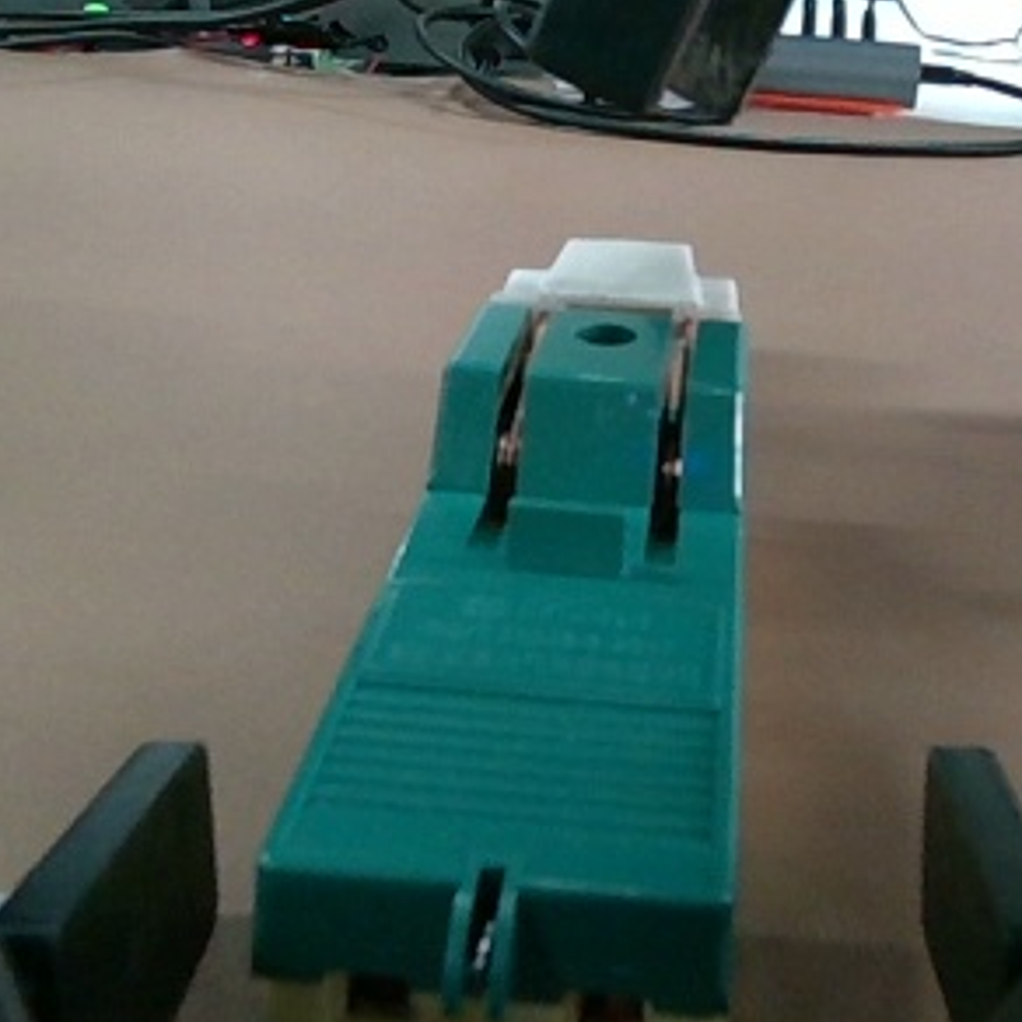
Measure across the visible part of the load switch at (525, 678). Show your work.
True size: about 4.3 cm
Edge pixels: (340, 671), (739, 687)
Size in the image = sqrt((739 - 340)^2 + (687 - 671)^2) = 399 px
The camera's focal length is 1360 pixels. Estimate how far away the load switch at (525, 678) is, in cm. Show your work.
Depth = focal length * true size / size in the image = 1360 * 4.3 / 399 = 14.7 cm
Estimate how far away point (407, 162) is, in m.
0.48
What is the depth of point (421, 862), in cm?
12.2
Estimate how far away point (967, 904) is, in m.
0.13
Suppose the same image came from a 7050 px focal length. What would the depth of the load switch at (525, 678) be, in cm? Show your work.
Depth = focal length * true size / size in the image = 7050 * 4.3 / 399 = 76.0 cm
